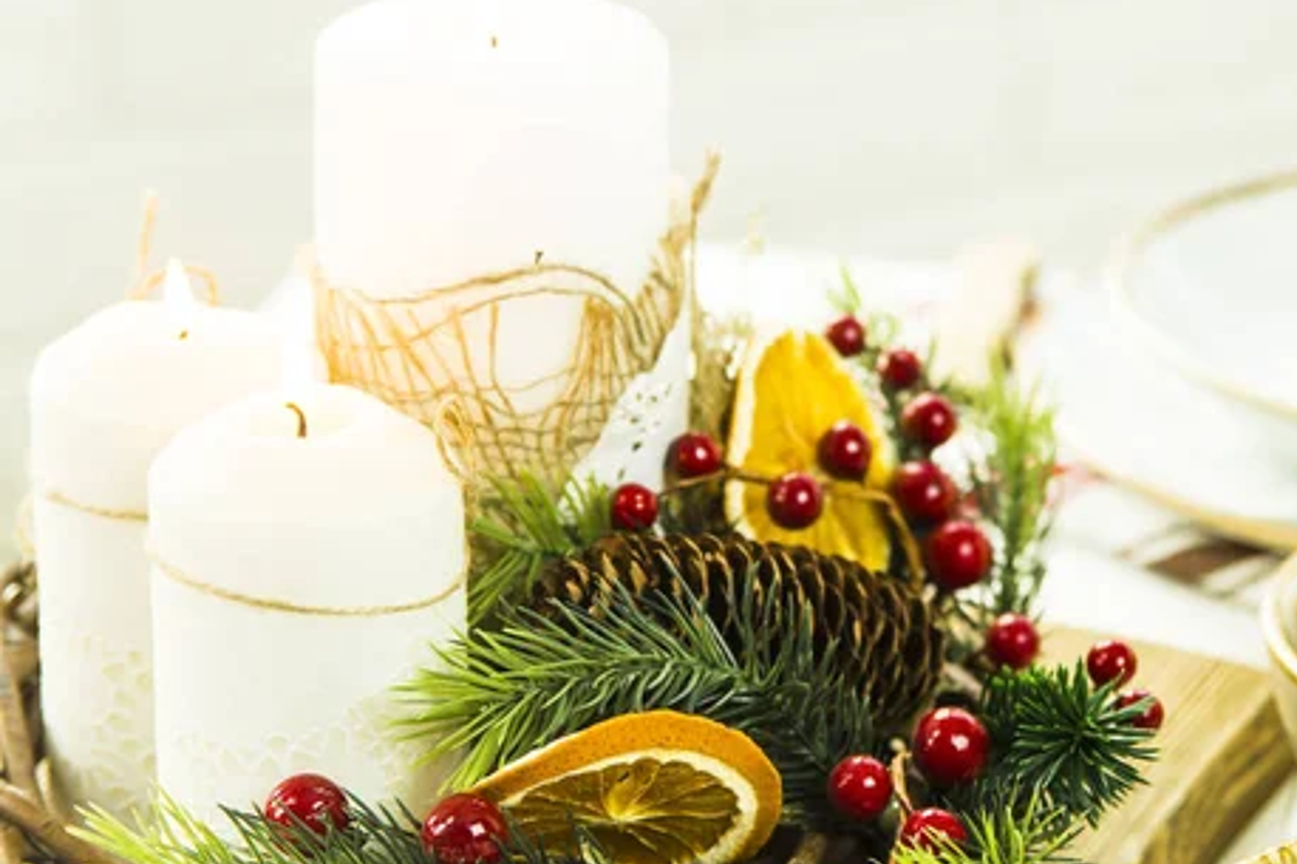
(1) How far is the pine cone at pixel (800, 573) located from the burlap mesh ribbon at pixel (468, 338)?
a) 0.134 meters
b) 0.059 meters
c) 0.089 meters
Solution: c)
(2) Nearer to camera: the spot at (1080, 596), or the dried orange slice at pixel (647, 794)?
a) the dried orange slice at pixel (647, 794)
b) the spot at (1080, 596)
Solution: a)
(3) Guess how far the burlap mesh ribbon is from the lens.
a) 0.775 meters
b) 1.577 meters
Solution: a)
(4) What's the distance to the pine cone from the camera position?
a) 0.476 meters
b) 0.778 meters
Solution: b)
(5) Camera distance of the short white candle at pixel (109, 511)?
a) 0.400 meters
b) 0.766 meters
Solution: b)
